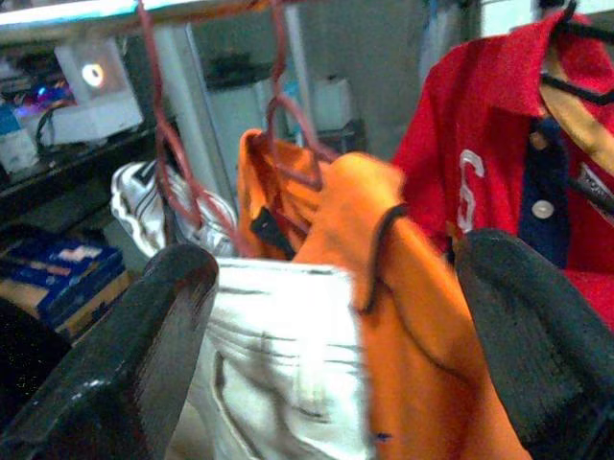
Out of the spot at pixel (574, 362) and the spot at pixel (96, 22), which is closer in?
The spot at pixel (574, 362).
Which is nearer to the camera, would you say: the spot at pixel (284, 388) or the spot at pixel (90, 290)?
The spot at pixel (284, 388).
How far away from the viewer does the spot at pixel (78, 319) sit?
90.6 cm.
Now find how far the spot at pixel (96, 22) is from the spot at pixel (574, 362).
22.1 cm.
